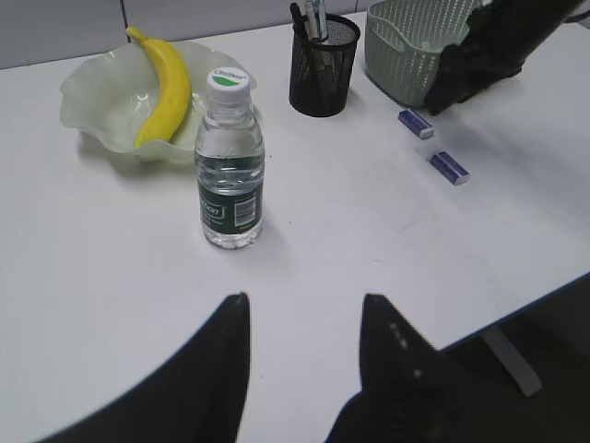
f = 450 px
After going 16 cm forward, am I still short of the bottle?
Yes.
Operator check: the bottle left or right of TCP?
left
